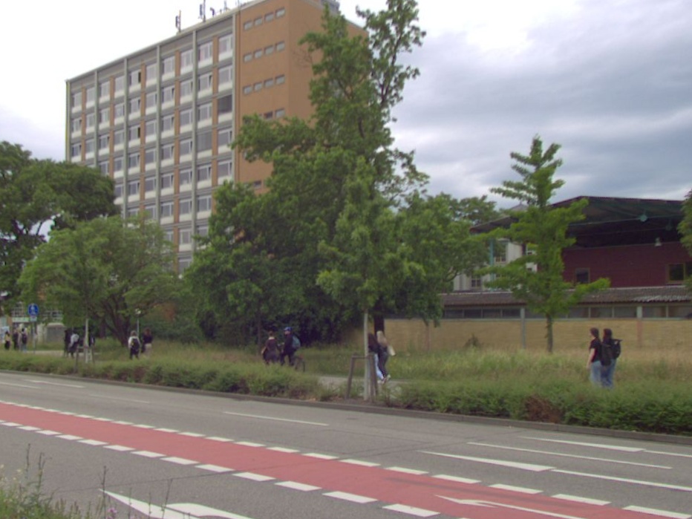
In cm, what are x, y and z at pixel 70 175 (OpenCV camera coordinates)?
(-2729, -813, 7079)

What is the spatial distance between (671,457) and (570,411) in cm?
342

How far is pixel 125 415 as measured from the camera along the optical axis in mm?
14667

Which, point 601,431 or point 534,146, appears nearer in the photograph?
point 601,431

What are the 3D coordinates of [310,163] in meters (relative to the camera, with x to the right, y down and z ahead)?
(-1.73, -4.33, 35.00)

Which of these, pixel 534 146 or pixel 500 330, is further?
pixel 500 330

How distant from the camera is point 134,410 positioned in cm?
1593

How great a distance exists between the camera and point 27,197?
67606mm

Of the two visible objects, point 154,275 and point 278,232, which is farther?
point 154,275

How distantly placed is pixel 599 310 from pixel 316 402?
86.5ft

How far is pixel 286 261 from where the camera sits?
32.0 metres

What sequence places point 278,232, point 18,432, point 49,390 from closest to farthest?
point 18,432 → point 49,390 → point 278,232

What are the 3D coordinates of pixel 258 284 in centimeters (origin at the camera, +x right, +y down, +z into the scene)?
(-368, 100, 3065)

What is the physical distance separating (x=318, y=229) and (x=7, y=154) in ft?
174

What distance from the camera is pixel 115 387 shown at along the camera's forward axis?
23.7 meters

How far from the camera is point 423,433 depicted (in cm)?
1318

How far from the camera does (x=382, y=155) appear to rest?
33460mm

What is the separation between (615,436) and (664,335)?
22815 mm

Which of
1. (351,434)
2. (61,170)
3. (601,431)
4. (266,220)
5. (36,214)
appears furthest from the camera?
(61,170)

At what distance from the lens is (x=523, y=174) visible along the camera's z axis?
27338mm

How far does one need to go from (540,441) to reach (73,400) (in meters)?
11.5

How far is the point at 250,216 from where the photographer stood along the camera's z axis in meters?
32.1

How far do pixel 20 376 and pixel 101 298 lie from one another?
5.25 meters
